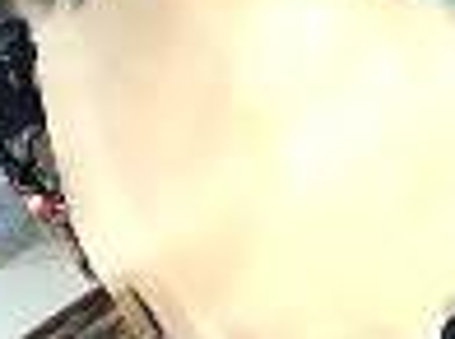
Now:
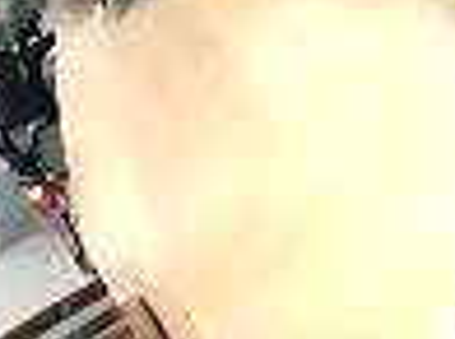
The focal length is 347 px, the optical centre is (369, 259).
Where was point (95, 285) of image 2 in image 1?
[98, 292]
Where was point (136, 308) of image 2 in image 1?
[131, 303]
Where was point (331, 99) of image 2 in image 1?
[264, 50]
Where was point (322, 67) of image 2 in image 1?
[253, 19]
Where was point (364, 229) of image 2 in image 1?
[307, 181]
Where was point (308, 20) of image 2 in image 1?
out of view
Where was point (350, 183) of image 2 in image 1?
[289, 133]
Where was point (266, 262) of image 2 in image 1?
[229, 233]
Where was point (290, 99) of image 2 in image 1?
[229, 58]
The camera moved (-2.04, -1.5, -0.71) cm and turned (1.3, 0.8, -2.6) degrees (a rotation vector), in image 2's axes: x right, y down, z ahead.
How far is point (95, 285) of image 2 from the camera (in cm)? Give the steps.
In image 1: (98, 292)
Lens distortion: too large to triangulate
Depth ≈ 281.4 cm
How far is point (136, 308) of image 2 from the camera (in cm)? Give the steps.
In image 1: (131, 303)
Lens distortion: too large to triangulate
Depth ≈ 43.5 cm
